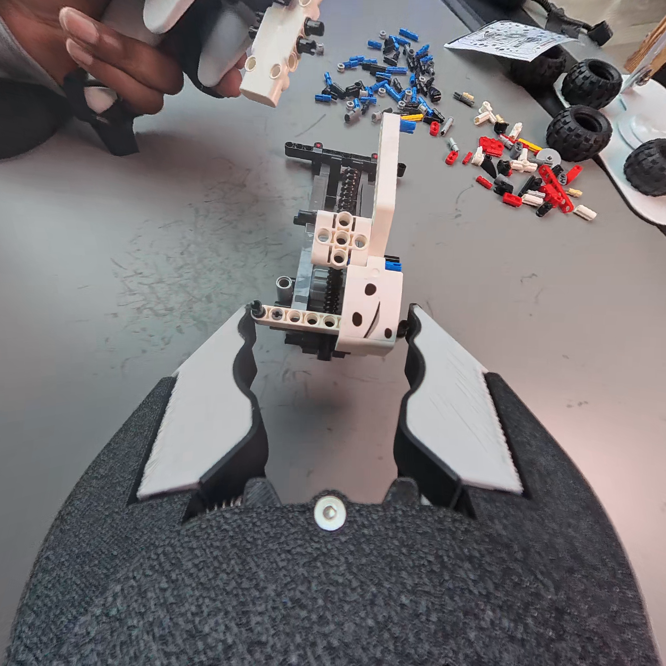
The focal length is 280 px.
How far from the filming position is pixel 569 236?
0.250 metres

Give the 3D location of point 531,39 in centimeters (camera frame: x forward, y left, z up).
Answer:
(30.7, -21.8, 32.3)

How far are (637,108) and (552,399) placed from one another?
382 mm

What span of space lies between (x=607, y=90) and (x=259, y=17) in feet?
1.198

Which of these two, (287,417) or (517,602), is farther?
(287,417)

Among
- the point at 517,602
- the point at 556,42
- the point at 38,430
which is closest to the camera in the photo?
the point at 517,602

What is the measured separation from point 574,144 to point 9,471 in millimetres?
488

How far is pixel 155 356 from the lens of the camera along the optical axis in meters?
0.172

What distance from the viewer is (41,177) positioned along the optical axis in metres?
0.206

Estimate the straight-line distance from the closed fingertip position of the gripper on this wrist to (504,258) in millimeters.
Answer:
170

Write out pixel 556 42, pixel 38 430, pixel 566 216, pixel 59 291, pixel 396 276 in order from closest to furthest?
1. pixel 396 276
2. pixel 38 430
3. pixel 59 291
4. pixel 566 216
5. pixel 556 42

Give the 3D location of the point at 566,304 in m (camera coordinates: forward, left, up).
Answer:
(0.224, -0.187, 0.023)

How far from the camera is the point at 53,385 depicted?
16.0 centimetres

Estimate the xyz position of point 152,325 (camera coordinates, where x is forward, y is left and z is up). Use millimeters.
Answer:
(179, 115, 5)

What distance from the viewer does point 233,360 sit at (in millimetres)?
94

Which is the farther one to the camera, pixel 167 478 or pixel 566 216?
pixel 566 216

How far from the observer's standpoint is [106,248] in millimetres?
193

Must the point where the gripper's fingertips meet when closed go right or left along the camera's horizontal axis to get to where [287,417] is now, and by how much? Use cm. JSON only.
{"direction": "left", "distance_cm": 2.7}

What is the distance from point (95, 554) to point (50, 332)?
181 mm

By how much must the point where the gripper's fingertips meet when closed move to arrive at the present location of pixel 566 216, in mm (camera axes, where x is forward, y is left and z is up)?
(106, -216, 93)

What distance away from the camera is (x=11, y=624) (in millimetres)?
123

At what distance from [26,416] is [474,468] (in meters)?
0.220

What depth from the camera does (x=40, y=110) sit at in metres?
0.212

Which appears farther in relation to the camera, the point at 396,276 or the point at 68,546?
the point at 396,276

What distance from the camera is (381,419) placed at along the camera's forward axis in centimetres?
17.6

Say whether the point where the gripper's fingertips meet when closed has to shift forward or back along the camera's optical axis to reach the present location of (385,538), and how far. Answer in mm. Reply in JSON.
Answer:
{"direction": "back", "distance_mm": 104}

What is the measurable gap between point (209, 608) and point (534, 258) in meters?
0.290
